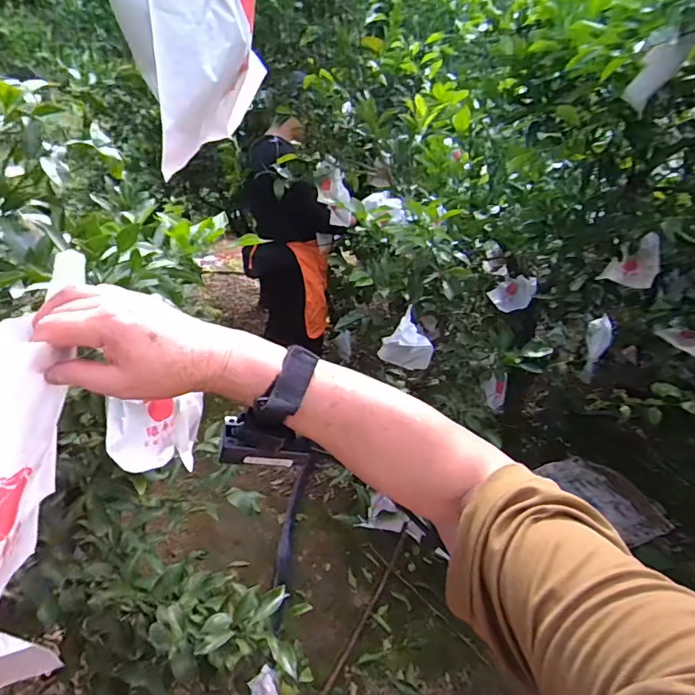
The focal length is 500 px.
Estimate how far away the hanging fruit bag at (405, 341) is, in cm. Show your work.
Edge pixels: (412, 310), (377, 353)
Real span ≈ 14.7 cm
Span in pixels = √((412 - 377)² + (353 - 310)²) = 55 px
Depth = focal length × real span / span in pixels = 500 × 14.7 / 55 = 133.6 cm
